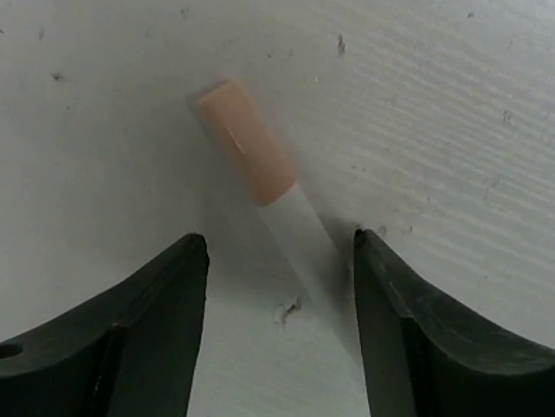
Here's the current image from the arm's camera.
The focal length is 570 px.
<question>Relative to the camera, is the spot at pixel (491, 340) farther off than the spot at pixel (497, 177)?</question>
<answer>no</answer>
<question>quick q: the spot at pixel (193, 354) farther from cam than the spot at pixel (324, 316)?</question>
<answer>no</answer>
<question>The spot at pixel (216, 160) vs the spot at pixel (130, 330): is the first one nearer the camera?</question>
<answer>no</answer>
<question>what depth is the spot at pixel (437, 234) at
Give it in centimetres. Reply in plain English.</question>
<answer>It's roughly 14.7 centimetres from the lens.</answer>
